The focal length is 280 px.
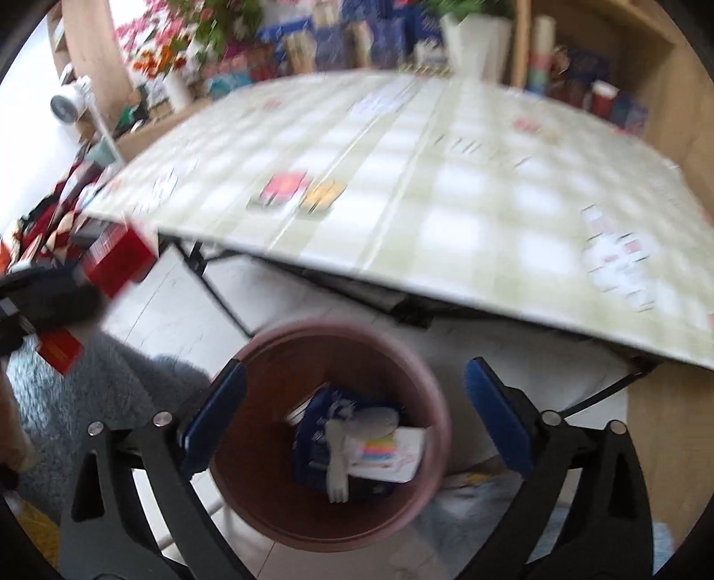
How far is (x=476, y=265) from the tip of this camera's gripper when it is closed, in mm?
85

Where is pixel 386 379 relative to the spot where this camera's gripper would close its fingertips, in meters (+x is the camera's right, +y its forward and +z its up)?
(0.035, 0.203, -0.082)

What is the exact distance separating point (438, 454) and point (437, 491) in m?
0.209

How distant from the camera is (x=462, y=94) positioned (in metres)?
0.350

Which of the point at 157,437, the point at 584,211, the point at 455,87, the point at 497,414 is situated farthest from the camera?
the point at 455,87

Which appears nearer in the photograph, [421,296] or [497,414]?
[497,414]

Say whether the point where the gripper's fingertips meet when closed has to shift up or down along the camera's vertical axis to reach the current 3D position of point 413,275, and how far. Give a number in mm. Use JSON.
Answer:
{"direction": "up", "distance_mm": 42}

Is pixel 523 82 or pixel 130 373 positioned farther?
pixel 523 82

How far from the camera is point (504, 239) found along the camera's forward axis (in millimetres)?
158

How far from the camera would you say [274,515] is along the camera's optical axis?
20.5 cm

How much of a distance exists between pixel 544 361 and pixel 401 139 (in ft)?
2.063

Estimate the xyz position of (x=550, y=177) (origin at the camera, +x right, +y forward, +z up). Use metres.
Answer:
(0.181, 0.197, 0.102)

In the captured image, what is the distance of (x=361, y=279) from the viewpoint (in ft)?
0.504

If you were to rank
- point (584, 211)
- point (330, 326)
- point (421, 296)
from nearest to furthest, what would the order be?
1. point (421, 296)
2. point (584, 211)
3. point (330, 326)

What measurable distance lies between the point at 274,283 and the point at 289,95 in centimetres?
52.7

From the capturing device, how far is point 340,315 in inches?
27.84

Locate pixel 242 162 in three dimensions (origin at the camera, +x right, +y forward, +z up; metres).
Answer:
(-0.125, 0.260, 0.135)

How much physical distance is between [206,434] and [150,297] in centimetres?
105.6

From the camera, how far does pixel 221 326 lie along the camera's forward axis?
72.3 cm

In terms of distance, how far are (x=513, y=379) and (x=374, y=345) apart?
458 mm

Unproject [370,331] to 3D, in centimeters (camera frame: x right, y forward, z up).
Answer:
(1.5, 30.4, -5.0)

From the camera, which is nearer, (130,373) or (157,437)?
(157,437)

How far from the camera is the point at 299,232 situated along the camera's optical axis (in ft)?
0.590

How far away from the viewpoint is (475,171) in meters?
0.205

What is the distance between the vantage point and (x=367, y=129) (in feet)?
0.881

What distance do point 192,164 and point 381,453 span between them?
1.425 ft

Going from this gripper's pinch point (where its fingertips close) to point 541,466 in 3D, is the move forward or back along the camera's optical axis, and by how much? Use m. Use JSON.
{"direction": "back", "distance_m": 0.082}
